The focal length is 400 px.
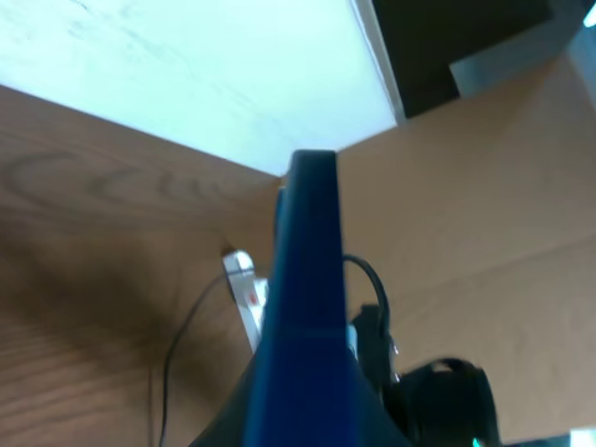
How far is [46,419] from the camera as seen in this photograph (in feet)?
1.14

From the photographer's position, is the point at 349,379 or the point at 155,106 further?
the point at 155,106

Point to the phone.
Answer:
(306, 286)

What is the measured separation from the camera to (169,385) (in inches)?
19.36

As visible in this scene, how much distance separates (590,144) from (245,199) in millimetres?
776

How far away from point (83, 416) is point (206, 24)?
41.4 cm

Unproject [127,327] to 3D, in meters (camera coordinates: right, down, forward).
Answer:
(-0.195, 0.119, 0.465)

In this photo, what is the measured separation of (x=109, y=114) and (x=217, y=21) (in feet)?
0.70

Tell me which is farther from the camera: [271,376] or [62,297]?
[62,297]

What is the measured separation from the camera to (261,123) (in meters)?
0.75

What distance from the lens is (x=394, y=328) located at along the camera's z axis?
1.02 metres

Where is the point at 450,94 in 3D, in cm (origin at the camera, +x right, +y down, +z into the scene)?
(39.5, -33.4, 103.5)

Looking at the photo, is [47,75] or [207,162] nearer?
[47,75]

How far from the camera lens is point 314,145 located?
97.9 centimetres

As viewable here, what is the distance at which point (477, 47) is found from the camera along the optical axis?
1.02 meters

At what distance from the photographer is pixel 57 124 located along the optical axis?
47.7 centimetres

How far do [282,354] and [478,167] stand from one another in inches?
39.31

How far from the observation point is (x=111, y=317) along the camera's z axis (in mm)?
448
